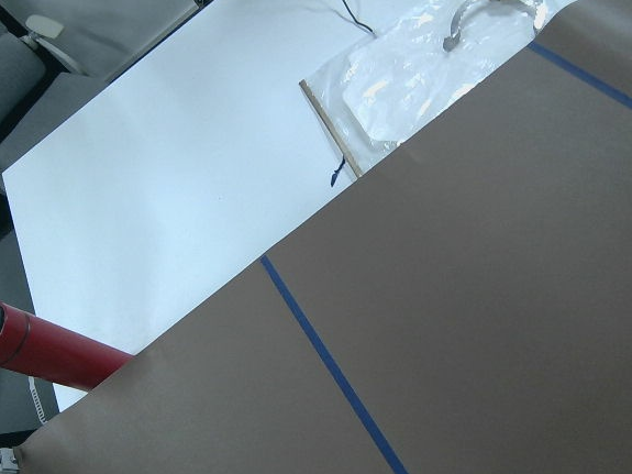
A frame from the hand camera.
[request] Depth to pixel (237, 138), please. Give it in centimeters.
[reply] 87.1 cm from the camera.
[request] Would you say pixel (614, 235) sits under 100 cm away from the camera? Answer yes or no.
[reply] Yes.
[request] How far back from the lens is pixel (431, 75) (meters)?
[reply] I'd say 0.770 m.
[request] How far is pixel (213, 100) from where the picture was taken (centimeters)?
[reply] Looks like 94.0 cm.
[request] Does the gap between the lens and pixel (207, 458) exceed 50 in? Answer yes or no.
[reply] No.
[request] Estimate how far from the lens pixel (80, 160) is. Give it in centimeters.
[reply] It's 100.9 cm away.
